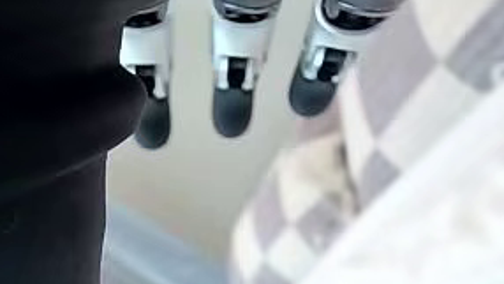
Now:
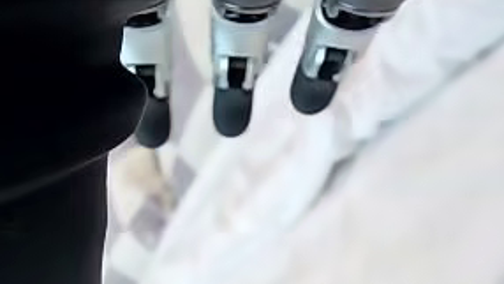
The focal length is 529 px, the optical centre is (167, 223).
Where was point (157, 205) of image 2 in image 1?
[342, 203]
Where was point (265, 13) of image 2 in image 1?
on the gripper
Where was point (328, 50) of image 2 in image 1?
on the gripper
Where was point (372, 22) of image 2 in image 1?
on the gripper
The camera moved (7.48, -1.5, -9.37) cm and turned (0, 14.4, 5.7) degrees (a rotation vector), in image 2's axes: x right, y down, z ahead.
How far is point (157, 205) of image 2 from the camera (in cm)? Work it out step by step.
Match in image 1: (342, 203)
Lens distortion: small
Without the rotation = (342, 203) rotated by (0, -14.4, -5.7) degrees = (201, 194)
Disparity in x = 201 − 157 = 44 px
Pixels from centre = 201 − 167 = 34 px
Depth = (focal length × move right − pixels from centre × move ahead) / disparity = (529 × 7.48 − 34 × (-9.37)) / 44 = (3956.92 − (-318.58)) / 44 = 4275.5 / 44 = 97.2 cm
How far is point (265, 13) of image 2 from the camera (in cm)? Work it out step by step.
Match in image 1: it moves with the camera, so can't triangulate
Depth by eye ≈ 14.0 cm
